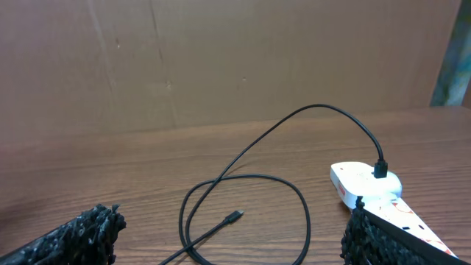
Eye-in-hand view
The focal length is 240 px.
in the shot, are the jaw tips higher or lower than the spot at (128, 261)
Higher.

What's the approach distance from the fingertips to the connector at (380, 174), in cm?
17.3 centimeters.

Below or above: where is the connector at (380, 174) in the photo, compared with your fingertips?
Above.

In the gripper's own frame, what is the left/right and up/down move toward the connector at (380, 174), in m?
Right 0.179 meters / down 0.098 meters.

